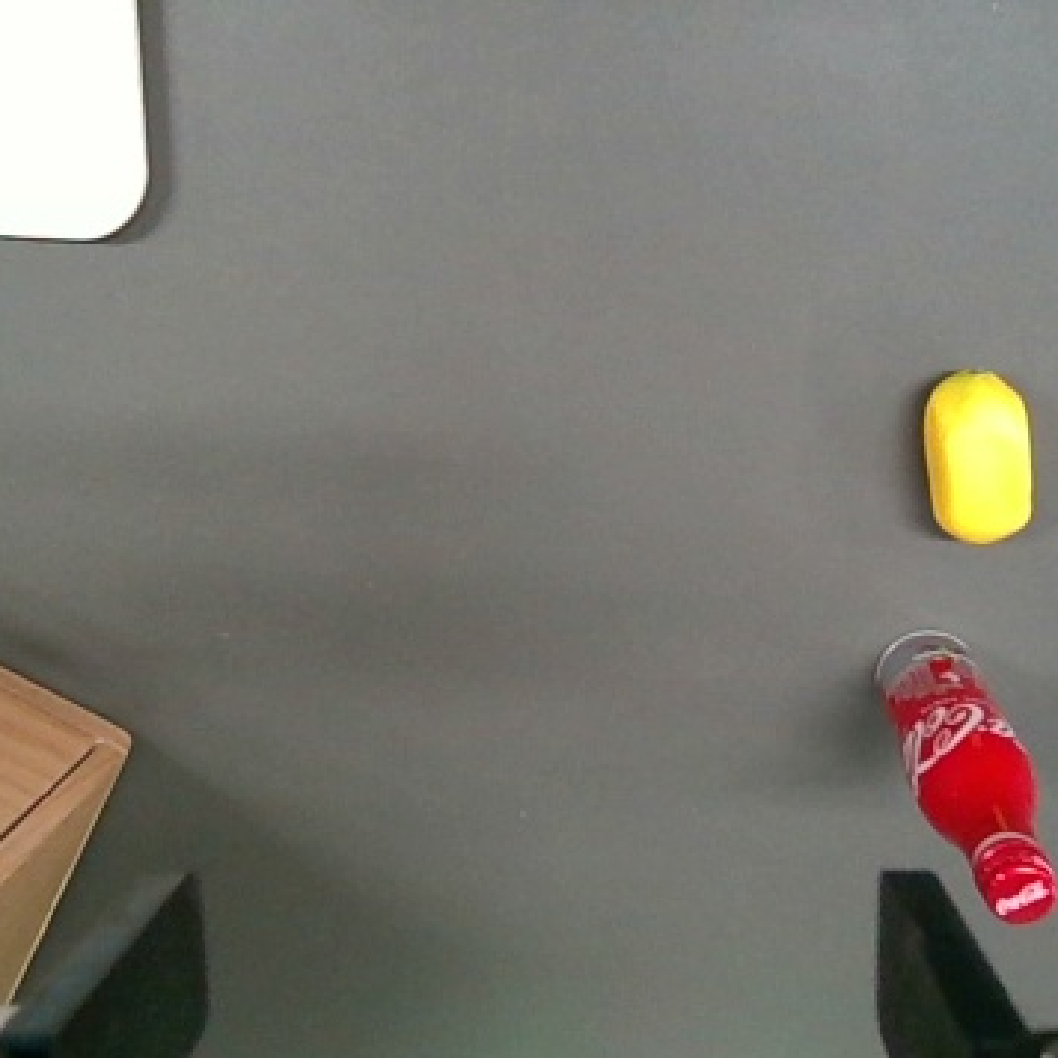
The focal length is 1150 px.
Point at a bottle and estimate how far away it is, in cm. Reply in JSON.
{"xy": [964, 759], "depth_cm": 47.9}
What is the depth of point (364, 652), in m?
0.61
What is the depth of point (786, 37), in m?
0.51
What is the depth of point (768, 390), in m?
0.56
